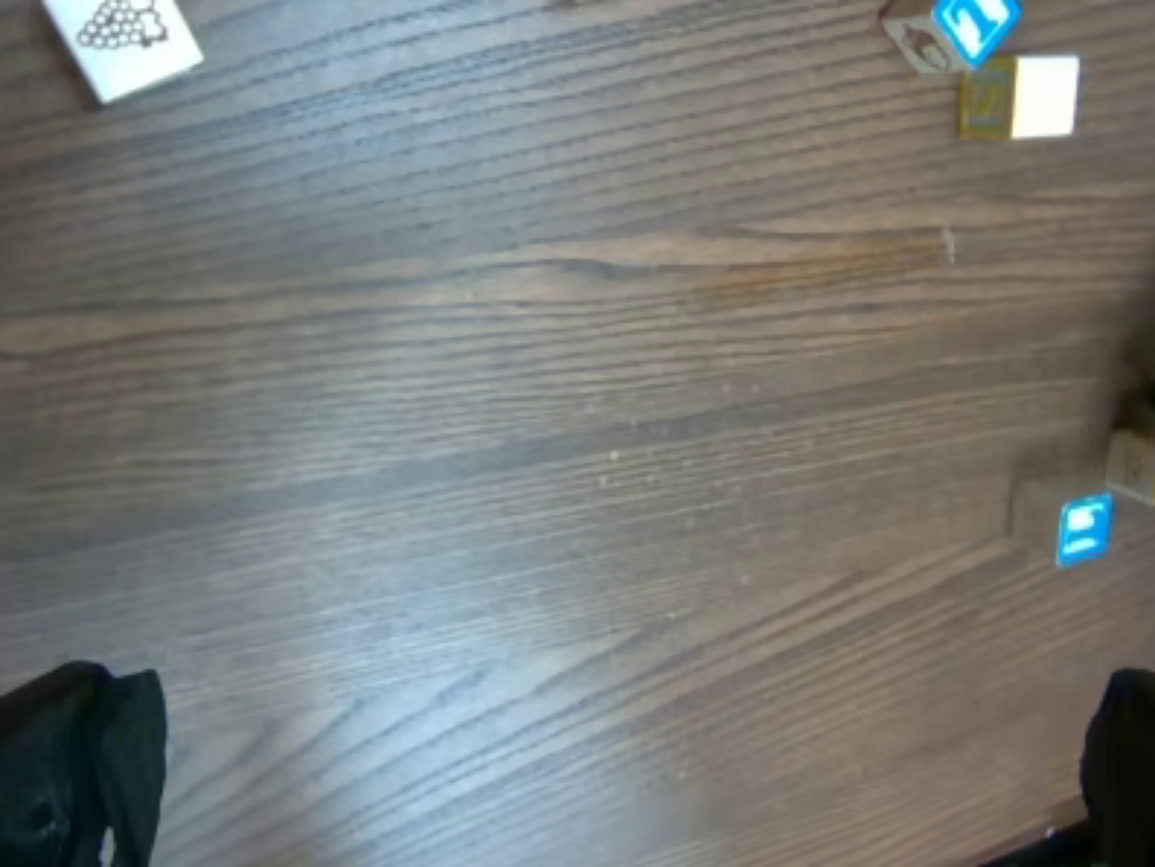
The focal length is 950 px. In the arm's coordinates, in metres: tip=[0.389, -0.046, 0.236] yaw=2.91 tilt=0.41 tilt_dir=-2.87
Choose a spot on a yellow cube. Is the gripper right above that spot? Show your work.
Yellow cube: at (1019, 103)
Where the gripper would land: (317, 308)
Gap right in the picture ≈ 0.260 m
Gap up in the picture ≈ 0.071 m
Picture right, in the arm's axes = (cos(yaw), sin(yaw)) = (cos(2.91), sin(2.91)) = (-0.973, 0.230)
Picture up, in the arm's axes = (-sin(yaw), cos(yaw)) = (-0.230, -0.973)
Move = gap right × picture right + gap up × picture up = 0.260 × (-0.973, 0.230) + 0.071 × (-0.230, -0.973) = (-0.269, -0.009) m
Target = tip + move = (0.389, -0.046) + (-0.269, -0.009) = (0.120, -0.055) m
Distance to move = √((-0.269)² + (-0.009)²) = 0.269 m
Lined up (within 0.02 m)? 0.269 ≥ 0.02, so no
